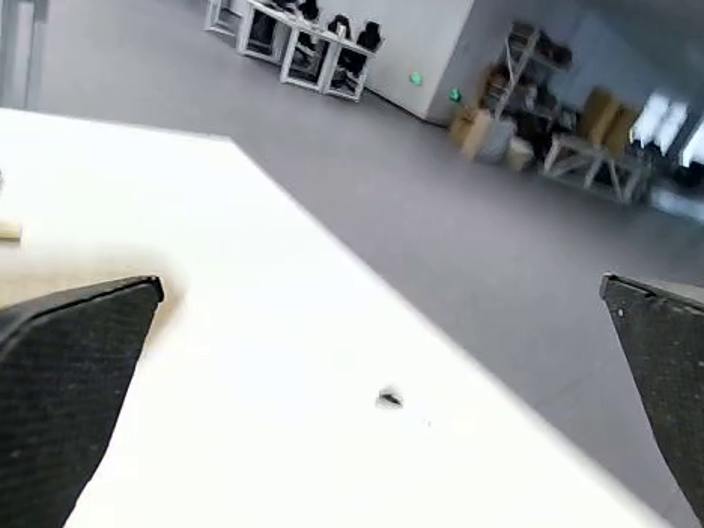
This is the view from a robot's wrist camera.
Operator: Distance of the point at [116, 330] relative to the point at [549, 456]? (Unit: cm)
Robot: 45.5 centimeters
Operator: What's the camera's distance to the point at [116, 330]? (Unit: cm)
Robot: 8.3 centimeters
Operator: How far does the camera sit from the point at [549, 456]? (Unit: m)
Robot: 0.433 meters
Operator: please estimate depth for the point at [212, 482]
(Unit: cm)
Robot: 31.5 centimeters
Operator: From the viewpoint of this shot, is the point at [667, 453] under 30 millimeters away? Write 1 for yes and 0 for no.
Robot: 0
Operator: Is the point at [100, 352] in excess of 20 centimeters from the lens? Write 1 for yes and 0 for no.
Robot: 0
